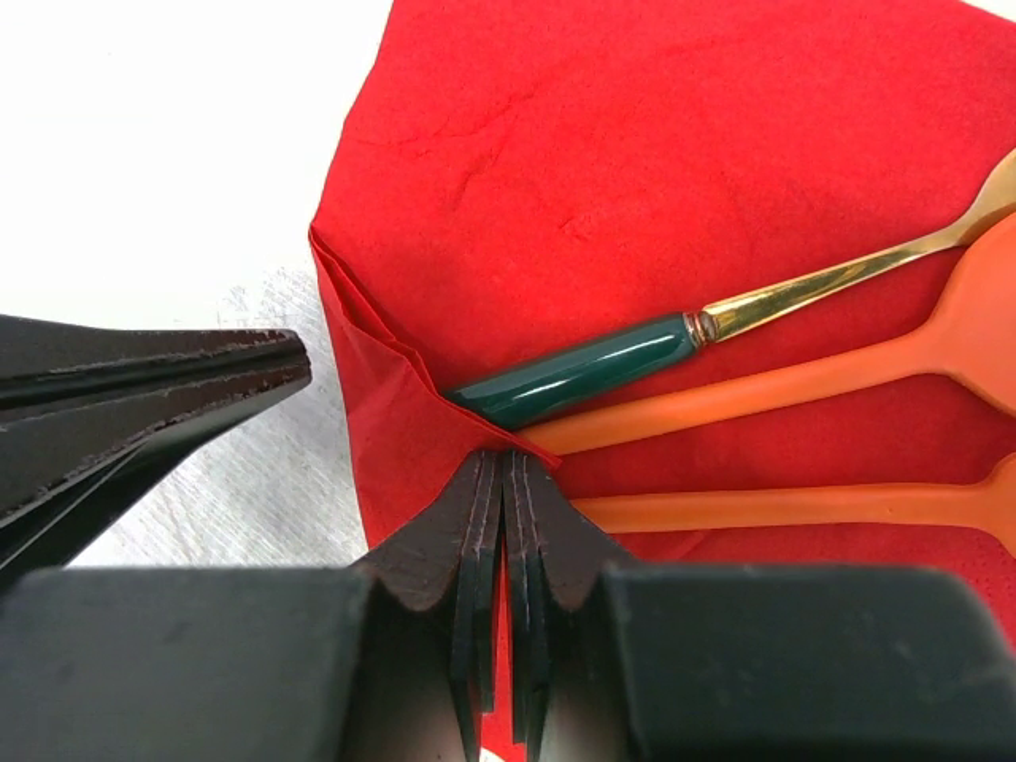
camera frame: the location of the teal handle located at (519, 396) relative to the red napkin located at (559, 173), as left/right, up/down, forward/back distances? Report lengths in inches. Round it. left: 0, down: 2, forward: 0
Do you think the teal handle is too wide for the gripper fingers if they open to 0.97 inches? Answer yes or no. no
